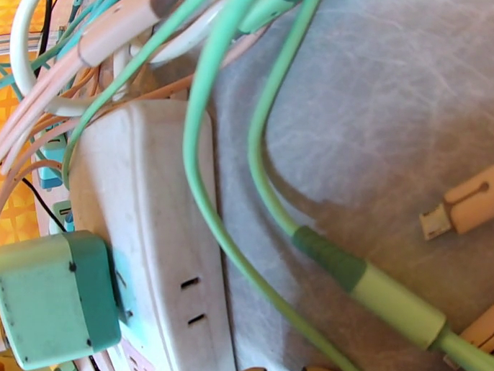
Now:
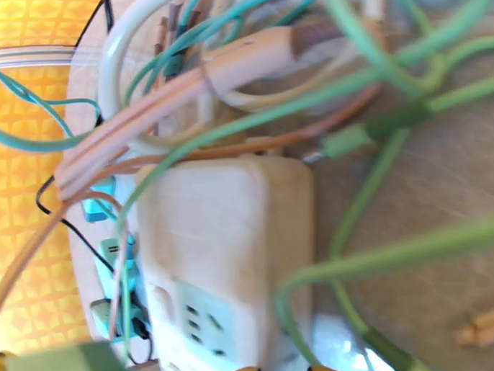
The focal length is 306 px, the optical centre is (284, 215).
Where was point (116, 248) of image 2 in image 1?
[67, 210]
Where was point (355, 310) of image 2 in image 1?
[287, 208]
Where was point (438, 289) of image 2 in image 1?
[388, 160]
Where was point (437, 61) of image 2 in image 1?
out of view
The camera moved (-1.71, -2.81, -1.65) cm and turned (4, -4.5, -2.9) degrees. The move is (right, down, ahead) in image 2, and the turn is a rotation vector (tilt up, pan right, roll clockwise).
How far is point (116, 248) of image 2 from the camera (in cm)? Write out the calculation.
In image 1: (67, 210)
Lens distortion: too large to triangulate
Depth ≈ 22.0 cm
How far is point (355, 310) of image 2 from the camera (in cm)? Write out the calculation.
In image 1: (287, 208)
Lens distortion: too large to triangulate
Depth ≈ 9.9 cm
